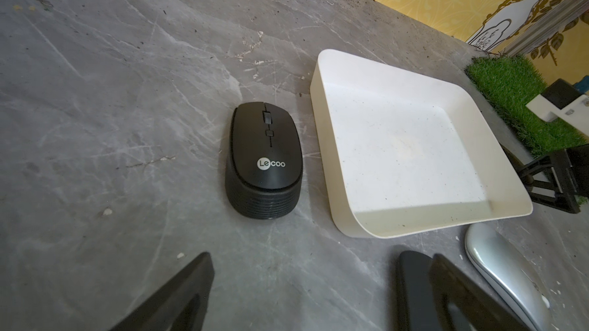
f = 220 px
How far are the pincers' tips from the white storage box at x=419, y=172?
[a] 4.2 cm [b] 7.3 cm [c] 22.1 cm [d] 12.7 cm
Answer: c
Give the distance from the end effector fingertips to the black mouse.
[a] 8.1 cm [b] 5.5 cm
Answer: a
